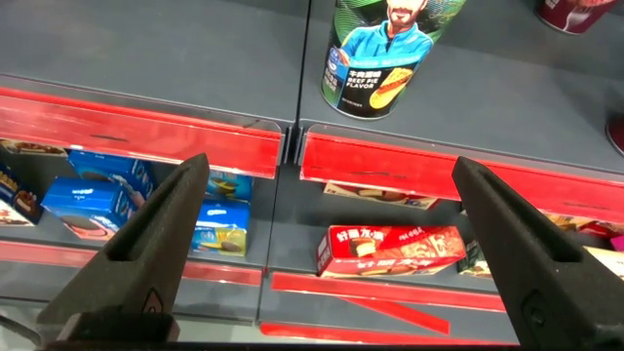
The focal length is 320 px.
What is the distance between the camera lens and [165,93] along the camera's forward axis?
23.5cm

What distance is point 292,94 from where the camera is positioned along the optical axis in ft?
0.83

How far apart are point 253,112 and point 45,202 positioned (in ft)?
1.34

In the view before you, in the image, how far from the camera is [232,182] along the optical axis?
565mm

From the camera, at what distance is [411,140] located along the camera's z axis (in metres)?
0.25

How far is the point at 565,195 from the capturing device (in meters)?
0.27

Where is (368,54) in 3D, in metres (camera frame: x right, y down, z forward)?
(0.037, -0.078, 0.203)

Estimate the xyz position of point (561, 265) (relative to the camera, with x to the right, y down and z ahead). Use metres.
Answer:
(0.060, 0.022, 0.075)

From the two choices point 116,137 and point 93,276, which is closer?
point 93,276

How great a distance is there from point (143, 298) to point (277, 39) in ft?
0.85

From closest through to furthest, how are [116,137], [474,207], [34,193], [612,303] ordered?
[612,303]
[474,207]
[116,137]
[34,193]

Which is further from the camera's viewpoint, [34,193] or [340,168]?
[34,193]

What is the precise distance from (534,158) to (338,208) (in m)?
0.42

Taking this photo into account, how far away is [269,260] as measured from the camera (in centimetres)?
58.1

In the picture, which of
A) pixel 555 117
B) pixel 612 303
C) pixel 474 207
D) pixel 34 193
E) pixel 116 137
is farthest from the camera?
pixel 34 193

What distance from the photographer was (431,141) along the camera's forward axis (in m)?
0.25

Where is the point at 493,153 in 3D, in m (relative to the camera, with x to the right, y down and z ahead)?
(0.148, -0.018, 0.254)

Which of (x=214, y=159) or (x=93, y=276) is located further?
(x=214, y=159)

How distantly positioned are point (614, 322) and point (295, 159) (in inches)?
8.26

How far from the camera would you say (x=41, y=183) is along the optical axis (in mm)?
572

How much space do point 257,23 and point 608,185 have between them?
0.34m

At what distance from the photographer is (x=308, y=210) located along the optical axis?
645 millimetres

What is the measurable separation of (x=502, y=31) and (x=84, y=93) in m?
0.41
